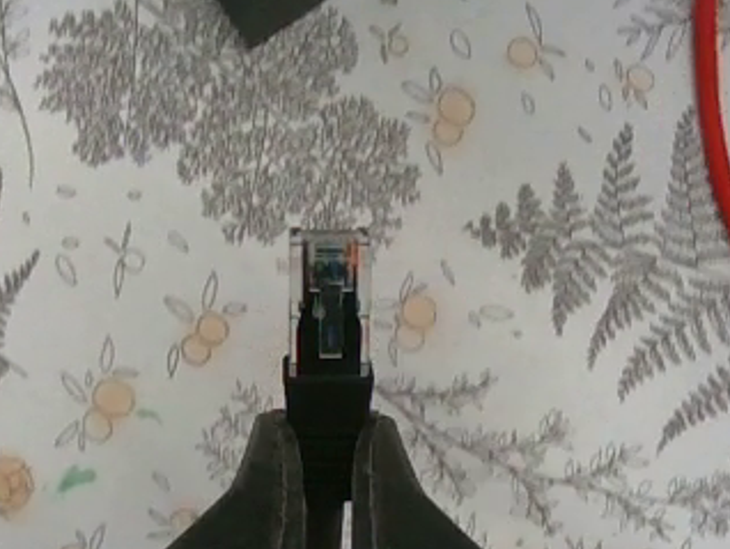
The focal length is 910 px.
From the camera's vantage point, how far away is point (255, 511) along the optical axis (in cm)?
9.9

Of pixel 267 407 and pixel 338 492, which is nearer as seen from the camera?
pixel 338 492

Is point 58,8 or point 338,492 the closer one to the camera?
point 338,492

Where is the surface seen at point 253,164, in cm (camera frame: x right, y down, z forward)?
(-3.3, -3.2, 26.7)

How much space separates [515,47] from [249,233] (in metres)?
0.093

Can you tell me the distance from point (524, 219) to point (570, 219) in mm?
13

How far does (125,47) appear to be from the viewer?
271 millimetres

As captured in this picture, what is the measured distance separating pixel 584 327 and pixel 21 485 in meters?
0.174

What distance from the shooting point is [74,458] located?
267mm

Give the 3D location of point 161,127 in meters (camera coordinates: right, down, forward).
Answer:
(-0.060, -0.043, 0.269)

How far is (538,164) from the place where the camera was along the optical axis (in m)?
0.260

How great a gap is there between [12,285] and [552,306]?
0.161m

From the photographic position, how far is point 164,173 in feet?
0.881

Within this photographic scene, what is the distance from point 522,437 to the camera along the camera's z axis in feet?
0.845

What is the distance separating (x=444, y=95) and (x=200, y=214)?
0.259 feet

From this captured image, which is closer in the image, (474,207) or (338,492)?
(338,492)

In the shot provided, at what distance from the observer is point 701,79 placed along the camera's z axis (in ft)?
0.841

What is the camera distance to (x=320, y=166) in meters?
0.265

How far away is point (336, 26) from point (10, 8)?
0.328ft

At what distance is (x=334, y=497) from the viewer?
13.6 cm

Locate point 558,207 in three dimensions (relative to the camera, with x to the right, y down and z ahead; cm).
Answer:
(5.5, -1.9, 25.9)
